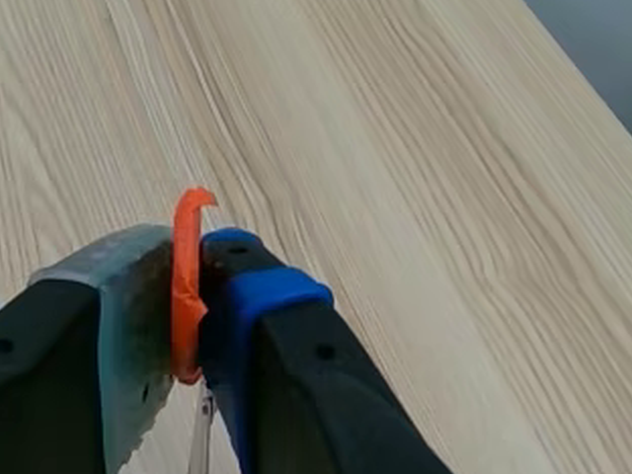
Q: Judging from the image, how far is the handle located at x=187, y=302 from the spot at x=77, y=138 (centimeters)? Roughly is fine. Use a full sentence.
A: The straight-line distance between the handle located at x=187, y=302 and the spot at x=77, y=138 is 27 cm.
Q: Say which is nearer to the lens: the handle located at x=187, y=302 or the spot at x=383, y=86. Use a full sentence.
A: From the camera's viewpoint, the closer of the handle located at x=187, y=302 and the spot at x=383, y=86 is the handle located at x=187, y=302.
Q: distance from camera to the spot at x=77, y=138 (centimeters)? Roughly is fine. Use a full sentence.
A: From the viewpoint of this photo, the spot at x=77, y=138 is 36 cm away.
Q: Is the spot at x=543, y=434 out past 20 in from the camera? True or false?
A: False
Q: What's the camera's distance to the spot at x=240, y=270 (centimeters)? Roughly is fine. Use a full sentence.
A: In this image, the depth of the spot at x=240, y=270 is roughly 11 cm.
